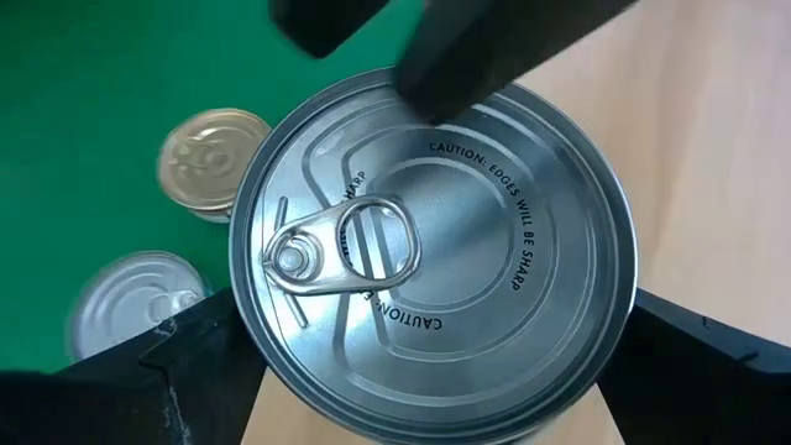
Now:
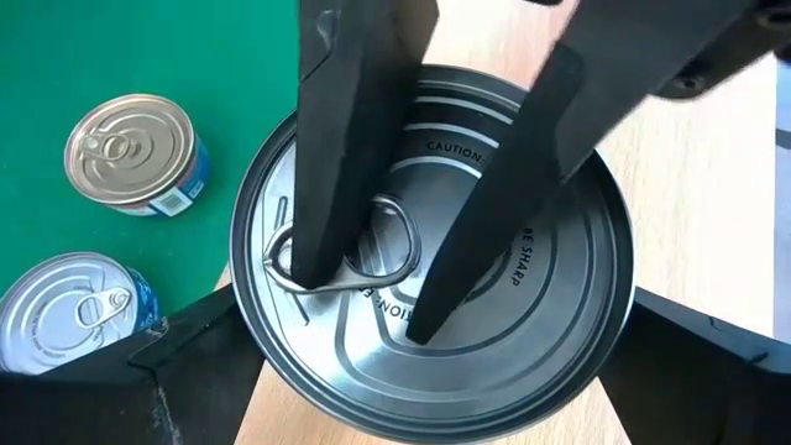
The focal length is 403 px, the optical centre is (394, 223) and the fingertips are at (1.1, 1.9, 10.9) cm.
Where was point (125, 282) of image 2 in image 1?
[195, 285]
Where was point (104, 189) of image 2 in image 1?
[190, 194]
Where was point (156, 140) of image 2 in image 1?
[241, 153]
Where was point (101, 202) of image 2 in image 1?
[185, 205]
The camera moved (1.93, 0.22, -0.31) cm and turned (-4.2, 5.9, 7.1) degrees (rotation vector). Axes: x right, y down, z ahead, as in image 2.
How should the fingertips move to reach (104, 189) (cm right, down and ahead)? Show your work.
Same point in image 1: (190, 194)
Lens distortion: small, but the point shifts too little to triangulate reliably
Depth by eye ≈ 26.5 cm
Right of the camera ≈ -19.3 cm
Down from the camera ≈ -2.3 cm
From the fingertips = (right, down, depth) - fingertips = (-19.3, -2.3, 26.5) - (1.1, 1.9, 10.9) = (-20.4, -4.2, 15.6) cm
Would closing now pinch that exact spot? no
